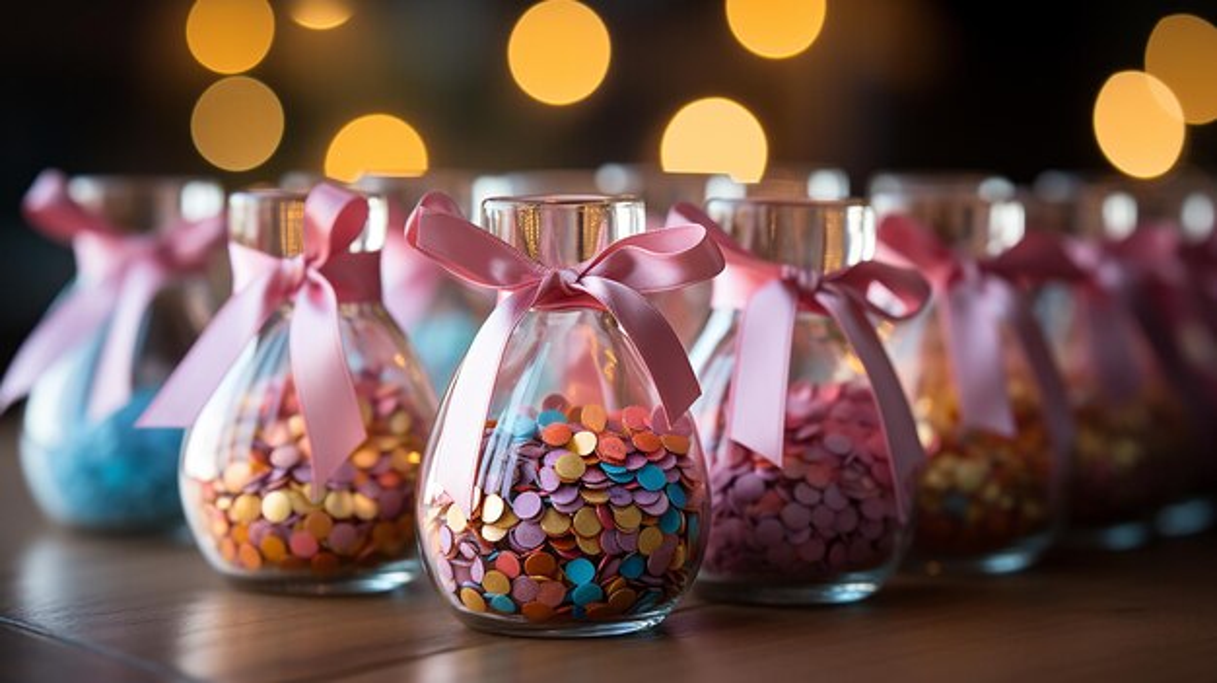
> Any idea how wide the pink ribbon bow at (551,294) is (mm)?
approximately 74 millimetres
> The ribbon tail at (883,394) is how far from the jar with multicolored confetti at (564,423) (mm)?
approximately 89 millimetres
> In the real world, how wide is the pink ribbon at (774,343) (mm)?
approximately 55 millimetres
